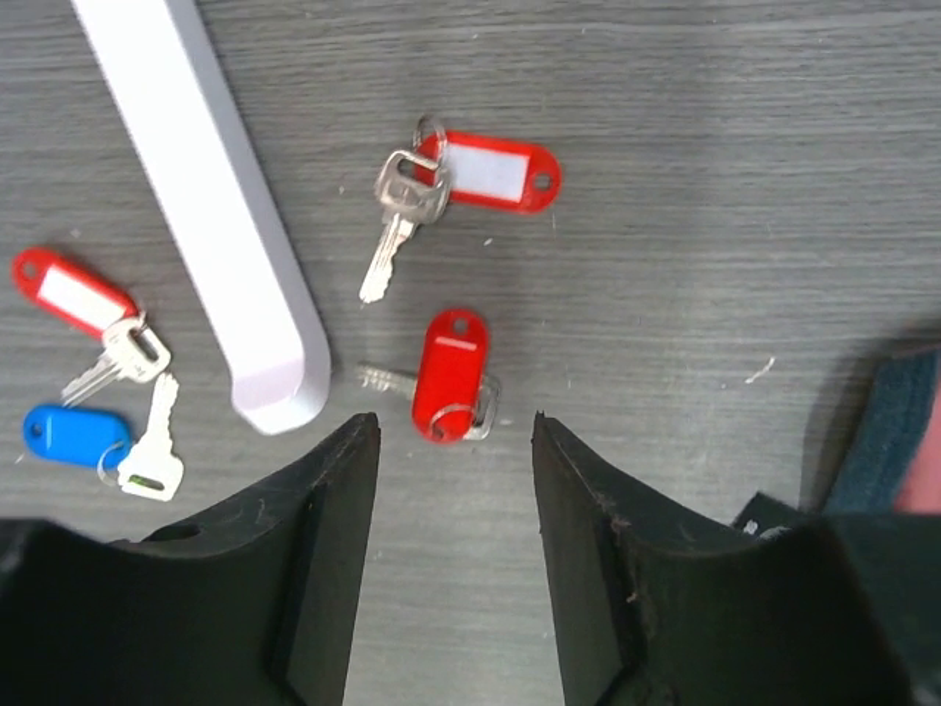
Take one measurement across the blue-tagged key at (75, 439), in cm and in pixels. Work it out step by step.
Actual size: about 2.4 cm
Endpoints: (72, 466), (80, 407)
Apparent size = sqrt((80 - 72)^2 + (466 - 407)^2) = 60 px
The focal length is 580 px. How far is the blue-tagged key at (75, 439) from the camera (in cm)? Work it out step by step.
Distance = focal length * actual size / apparent size = 580 * 2.4 / 60 = 23.2 cm
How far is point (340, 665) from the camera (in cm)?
10.1
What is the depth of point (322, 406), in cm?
21.5
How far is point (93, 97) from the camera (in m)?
0.200
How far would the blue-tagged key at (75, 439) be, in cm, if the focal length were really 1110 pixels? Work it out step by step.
Distance = focal length * actual size / apparent size = 1110 * 2.4 / 60 = 44.4 cm
